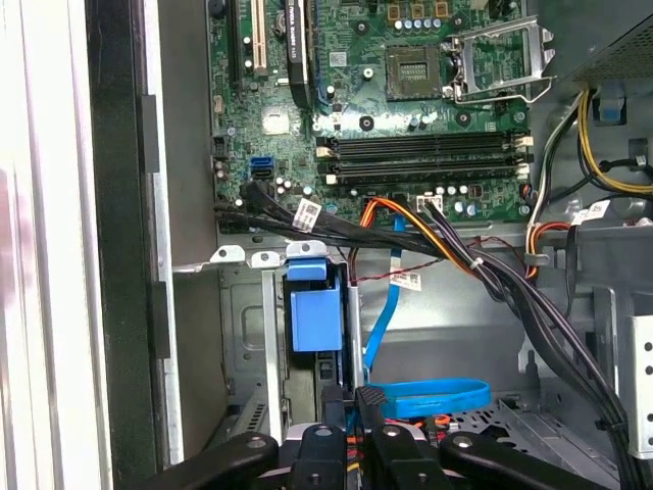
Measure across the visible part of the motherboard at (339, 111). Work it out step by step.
True span ~ 24.4 cm
Edges: (212, 111), (526, 111)
Span in the image = 526 - 212 = 314 px
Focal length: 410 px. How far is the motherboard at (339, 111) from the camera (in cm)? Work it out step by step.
Depth = focal length * true span / span in the image = 410 * 24.4 / 314 = 31.9 cm
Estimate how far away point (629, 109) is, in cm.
32.0
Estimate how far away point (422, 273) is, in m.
0.333
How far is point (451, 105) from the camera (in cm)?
31.4
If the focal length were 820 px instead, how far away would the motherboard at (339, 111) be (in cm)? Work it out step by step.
Depth = focal length * true span / span in the image = 820 * 24.4 / 314 = 63.7 cm
